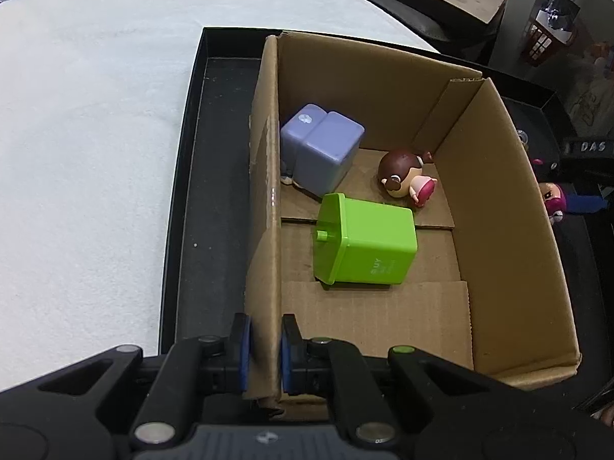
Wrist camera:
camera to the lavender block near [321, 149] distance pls Approx. 8.6 in.
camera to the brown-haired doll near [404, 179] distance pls Approx. 9.5 in.
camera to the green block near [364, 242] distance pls Approx. 7.6 in.
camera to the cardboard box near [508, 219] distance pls Approx. 7.4 in.
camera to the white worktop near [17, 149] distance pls Approx. 10.4 in.
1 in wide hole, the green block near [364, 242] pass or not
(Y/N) N.
